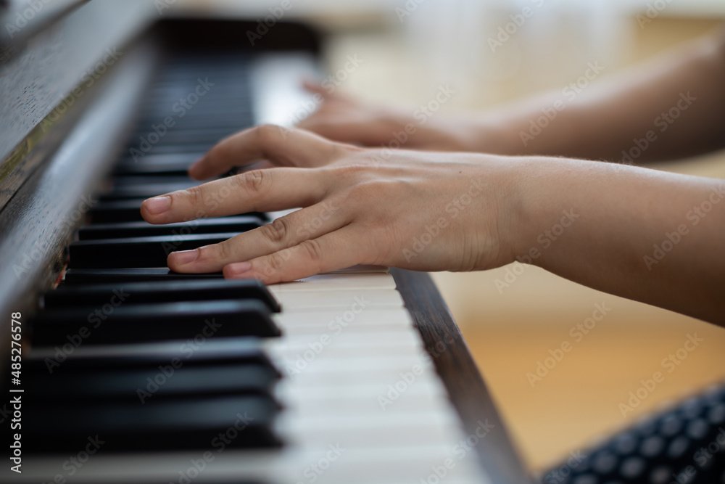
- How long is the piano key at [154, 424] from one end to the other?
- 9.3cm.
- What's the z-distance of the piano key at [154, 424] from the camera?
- 37.0cm.
